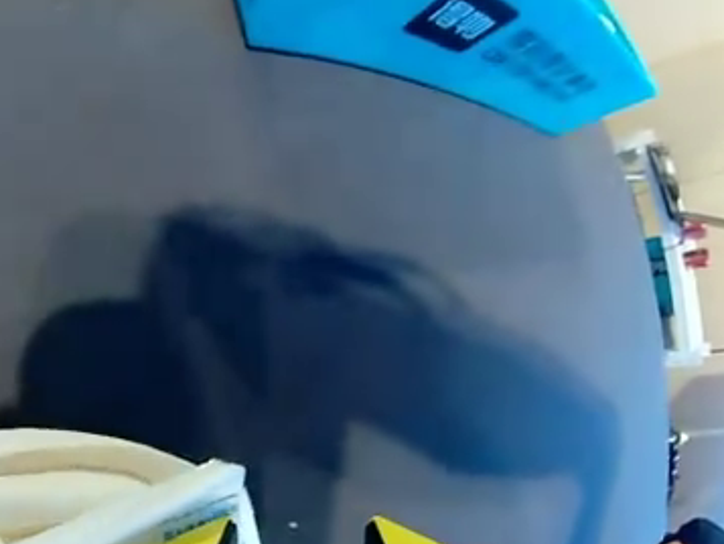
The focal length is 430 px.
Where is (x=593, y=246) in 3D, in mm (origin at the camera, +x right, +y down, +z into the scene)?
(259, -40, 431)

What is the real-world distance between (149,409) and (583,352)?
0.366 metres

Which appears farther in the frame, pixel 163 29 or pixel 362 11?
pixel 362 11

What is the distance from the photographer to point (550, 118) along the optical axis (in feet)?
1.270

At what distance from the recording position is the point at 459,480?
228mm

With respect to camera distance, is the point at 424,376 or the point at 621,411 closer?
the point at 424,376

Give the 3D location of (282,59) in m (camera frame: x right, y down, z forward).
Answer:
(-0.040, -0.125, 0.224)

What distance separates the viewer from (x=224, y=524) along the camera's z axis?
0.093 m

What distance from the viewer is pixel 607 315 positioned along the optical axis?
421 millimetres

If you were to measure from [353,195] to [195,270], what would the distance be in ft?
0.316

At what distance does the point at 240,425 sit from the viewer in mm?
160

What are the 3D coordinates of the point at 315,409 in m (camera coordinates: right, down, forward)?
(-0.020, 0.061, 0.183)

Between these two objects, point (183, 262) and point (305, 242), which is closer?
point (183, 262)

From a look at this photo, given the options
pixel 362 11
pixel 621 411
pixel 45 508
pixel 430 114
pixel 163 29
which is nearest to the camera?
pixel 45 508

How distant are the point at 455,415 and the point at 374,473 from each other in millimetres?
67

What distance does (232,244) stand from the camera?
0.585 ft

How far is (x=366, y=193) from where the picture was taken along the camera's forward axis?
23.3cm

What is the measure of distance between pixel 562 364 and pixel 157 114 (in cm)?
33.9

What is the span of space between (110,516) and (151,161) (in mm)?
143

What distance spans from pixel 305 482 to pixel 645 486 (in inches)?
22.63

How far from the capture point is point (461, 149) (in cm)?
30.4

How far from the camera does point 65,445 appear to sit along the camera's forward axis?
0.096m

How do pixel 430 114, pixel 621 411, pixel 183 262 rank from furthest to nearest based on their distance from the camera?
1. pixel 621 411
2. pixel 430 114
3. pixel 183 262
